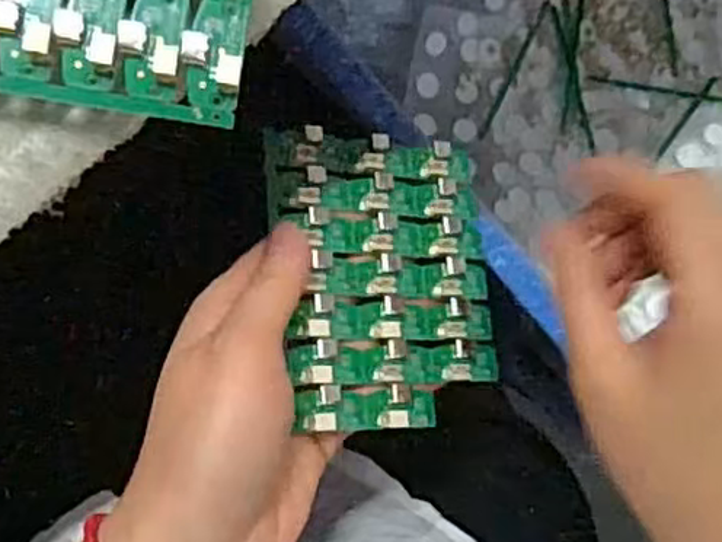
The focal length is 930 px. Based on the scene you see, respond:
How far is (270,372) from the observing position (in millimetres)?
304

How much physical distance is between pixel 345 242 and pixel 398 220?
0.026 m

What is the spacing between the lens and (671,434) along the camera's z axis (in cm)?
30.8

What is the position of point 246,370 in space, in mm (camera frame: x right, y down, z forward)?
(-37, 32, 300)

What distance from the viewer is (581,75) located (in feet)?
2.187

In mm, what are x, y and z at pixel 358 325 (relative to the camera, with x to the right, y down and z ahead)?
(-1, 21, 357)

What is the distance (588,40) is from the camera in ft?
2.198

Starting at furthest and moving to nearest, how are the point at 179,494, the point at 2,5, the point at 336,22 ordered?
the point at 336,22 → the point at 179,494 → the point at 2,5

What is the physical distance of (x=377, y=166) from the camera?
1.229ft

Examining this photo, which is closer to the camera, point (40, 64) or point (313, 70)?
point (40, 64)

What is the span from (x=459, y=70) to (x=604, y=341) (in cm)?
37.9

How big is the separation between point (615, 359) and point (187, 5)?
0.176 metres

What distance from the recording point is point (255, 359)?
0.303m

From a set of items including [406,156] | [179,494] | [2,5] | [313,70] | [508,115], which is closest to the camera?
[2,5]

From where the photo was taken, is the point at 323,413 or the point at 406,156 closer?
the point at 323,413

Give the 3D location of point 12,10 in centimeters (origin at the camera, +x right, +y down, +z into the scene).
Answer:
(-9.4, -7.0, 25.5)

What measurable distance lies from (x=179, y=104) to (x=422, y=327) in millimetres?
149

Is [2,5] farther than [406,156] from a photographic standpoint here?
No

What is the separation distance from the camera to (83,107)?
27.1 centimetres

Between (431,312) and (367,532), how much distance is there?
0.358 ft

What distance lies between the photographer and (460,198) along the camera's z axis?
1.278ft

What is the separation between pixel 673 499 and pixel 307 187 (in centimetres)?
17.2

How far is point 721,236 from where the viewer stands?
29.1 cm
